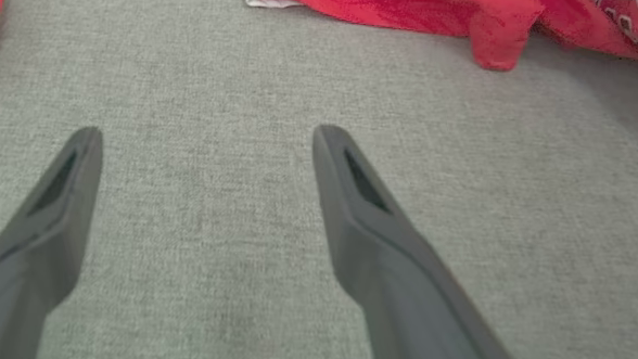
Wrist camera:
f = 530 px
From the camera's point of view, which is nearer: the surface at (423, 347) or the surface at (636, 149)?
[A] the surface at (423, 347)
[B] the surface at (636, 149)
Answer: A
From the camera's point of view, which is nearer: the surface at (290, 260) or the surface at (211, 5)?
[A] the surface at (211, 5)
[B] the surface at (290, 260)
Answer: B
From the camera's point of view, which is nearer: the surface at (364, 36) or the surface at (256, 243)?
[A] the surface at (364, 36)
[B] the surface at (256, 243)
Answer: B
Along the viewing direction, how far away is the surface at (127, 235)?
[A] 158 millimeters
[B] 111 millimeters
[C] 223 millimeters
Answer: A
